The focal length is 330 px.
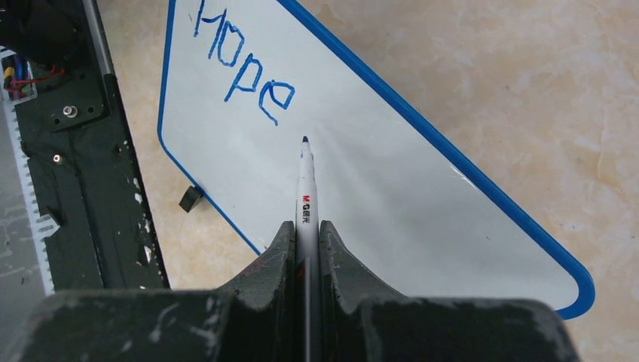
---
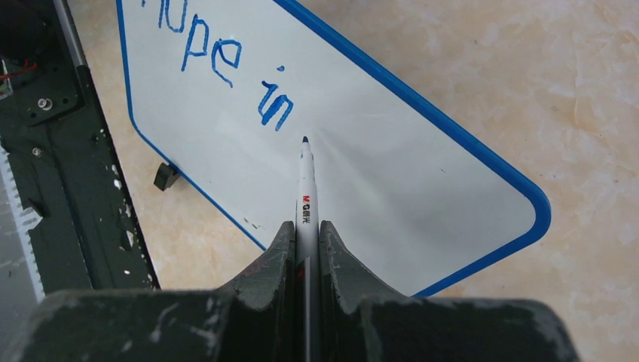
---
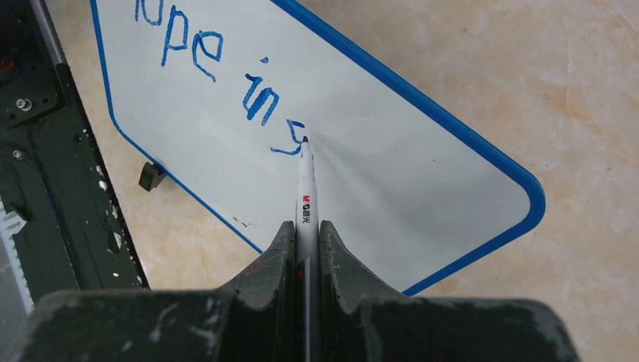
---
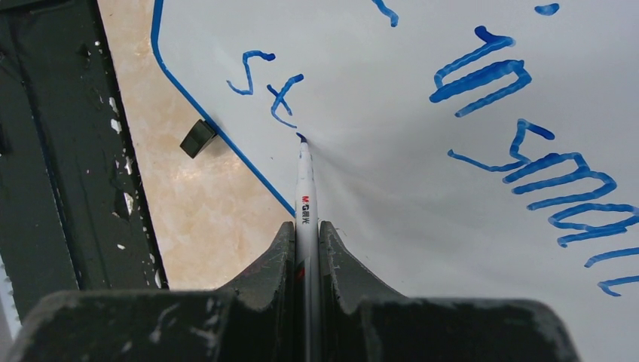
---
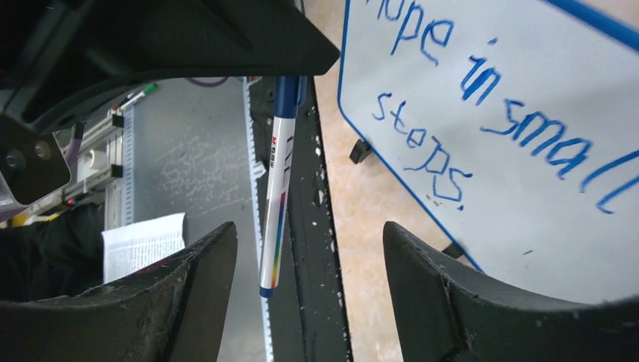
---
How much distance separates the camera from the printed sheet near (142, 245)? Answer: 633 mm.
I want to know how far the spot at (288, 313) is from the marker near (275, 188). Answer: 321 mm.
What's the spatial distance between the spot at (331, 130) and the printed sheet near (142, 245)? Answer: 456 mm.
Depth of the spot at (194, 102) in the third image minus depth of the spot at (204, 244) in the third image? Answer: -100 mm.
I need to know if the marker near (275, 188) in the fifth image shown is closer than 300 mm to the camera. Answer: Yes.
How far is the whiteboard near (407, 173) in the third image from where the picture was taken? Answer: 172 mm.
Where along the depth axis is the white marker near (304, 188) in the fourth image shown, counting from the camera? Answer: 153 mm.
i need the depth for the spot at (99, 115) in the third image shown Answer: 352 mm.
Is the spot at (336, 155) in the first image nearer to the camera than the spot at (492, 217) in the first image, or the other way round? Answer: The spot at (492, 217) in the first image.
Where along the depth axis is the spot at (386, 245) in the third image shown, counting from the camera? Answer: 211 mm.
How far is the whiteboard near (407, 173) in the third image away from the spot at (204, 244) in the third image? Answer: 239 mm.
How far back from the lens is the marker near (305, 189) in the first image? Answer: 147 mm.
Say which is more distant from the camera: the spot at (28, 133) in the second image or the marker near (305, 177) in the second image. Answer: The spot at (28, 133) in the second image.
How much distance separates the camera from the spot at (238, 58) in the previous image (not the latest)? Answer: 174 mm.
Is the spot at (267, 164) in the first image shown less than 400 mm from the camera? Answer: Yes.
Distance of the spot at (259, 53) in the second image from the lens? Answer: 191 mm.
